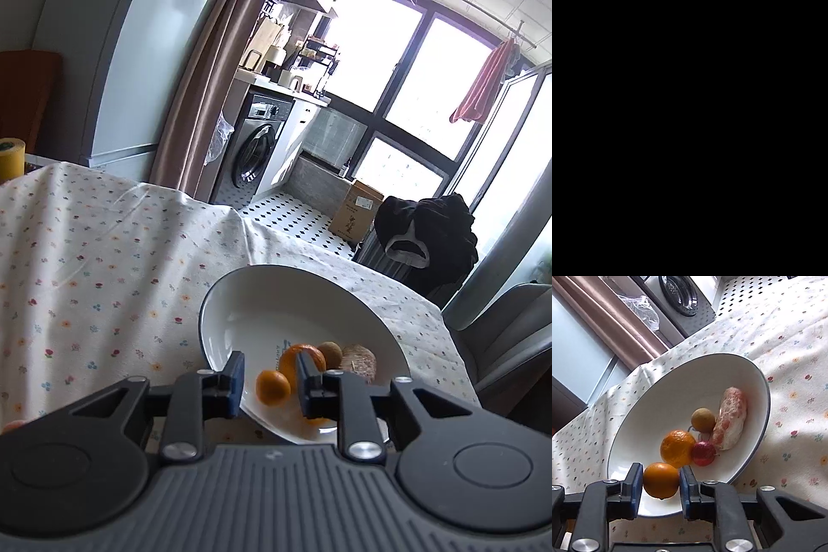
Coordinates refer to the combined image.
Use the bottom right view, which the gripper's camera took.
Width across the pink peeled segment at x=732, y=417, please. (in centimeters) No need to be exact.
3 centimeters.
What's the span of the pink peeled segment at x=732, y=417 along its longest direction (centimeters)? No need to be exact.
7 centimeters.
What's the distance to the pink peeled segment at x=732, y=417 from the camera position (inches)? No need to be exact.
10 inches.
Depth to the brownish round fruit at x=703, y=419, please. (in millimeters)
274 millimeters.
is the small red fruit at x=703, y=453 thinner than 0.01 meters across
No.
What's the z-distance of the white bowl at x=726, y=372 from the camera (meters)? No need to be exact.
0.29 meters.
